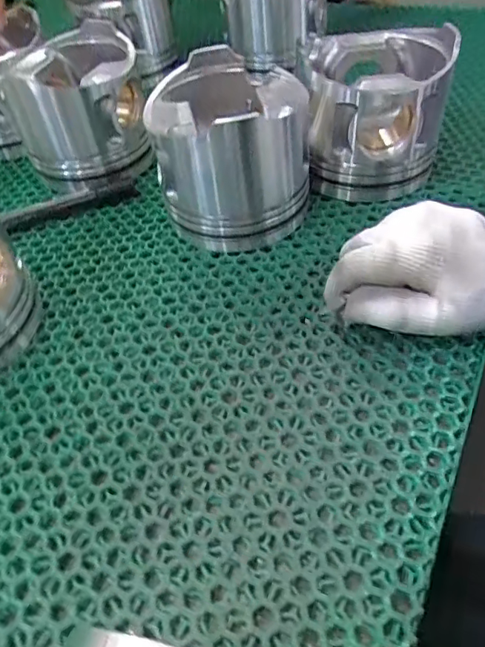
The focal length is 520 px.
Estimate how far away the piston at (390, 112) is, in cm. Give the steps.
Endpoints: (378, 30), (378, 202)
Real size ≈ 13.4 cm
Size in the image = 202 − 30 = 172 px
Depth = focal length × real size / size in the image = 520 × 13.4 / 172 = 40.5 cm
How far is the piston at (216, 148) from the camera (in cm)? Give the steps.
Endpoints: (226, 44), (226, 252)
Real size ≈ 15.1 cm
Size in the image = 252 − 44 = 208 px
Depth = focal length × real size / size in the image = 520 × 15.1 / 208 = 37.8 cm
